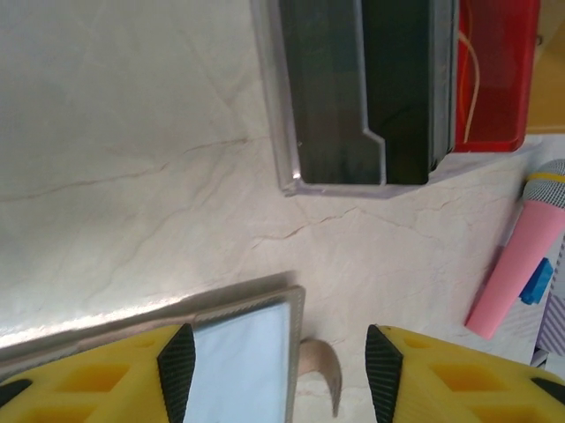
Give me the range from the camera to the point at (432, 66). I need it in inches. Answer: Maybe 4.5 inches.
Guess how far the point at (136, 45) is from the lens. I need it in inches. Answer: 4.6 inches, roughly.
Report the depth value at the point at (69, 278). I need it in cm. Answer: Around 12.0 centimetres.
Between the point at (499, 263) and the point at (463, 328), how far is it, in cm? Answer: Around 6.9 centimetres.
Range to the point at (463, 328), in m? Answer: It's 0.323 metres away.
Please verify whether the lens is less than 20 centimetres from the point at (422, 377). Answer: yes
